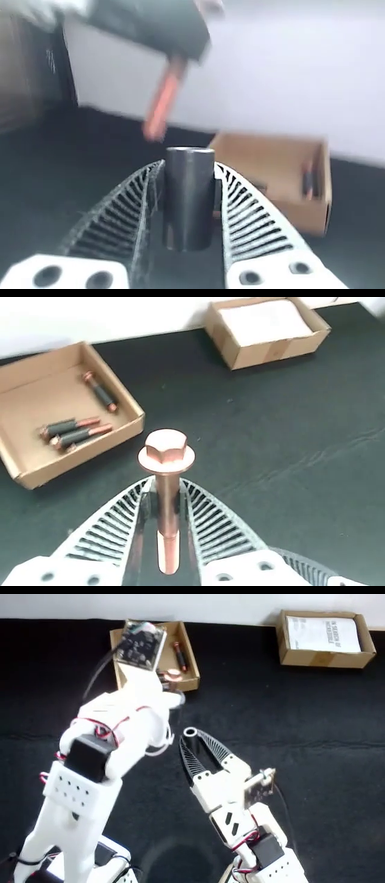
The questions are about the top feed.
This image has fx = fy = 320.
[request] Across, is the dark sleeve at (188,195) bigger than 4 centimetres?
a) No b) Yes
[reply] a
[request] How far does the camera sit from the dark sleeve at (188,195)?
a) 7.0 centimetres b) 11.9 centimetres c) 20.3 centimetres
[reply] b
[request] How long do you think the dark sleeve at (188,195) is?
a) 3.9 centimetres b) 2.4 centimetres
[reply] a
